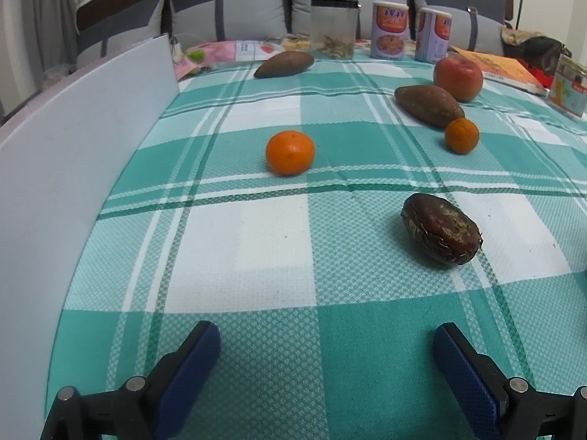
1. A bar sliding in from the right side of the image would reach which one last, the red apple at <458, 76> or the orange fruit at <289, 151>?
the orange fruit
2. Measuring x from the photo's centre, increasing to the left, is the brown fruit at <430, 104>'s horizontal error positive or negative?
negative
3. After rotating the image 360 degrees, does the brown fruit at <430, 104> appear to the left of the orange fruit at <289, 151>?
no
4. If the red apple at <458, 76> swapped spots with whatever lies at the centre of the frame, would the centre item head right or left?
right
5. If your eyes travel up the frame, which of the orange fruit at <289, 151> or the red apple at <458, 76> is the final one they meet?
the red apple
